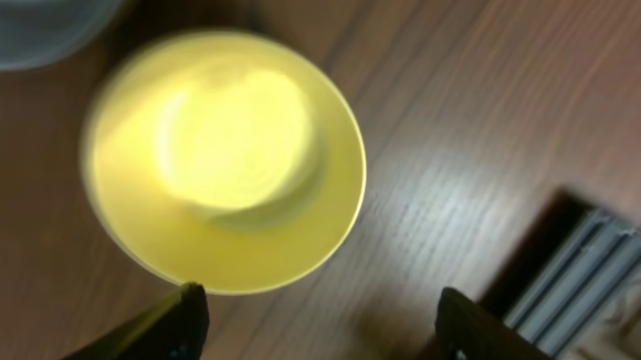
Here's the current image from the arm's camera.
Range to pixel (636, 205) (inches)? It's 9.1 in away.
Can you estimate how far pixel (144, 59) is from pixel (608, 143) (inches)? Around 10.5 in.
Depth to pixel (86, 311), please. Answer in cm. 22.4 cm.
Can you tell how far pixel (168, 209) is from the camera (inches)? Around 7.8 in.
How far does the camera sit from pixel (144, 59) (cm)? 18.0 cm.
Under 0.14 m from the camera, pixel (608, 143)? Nope.
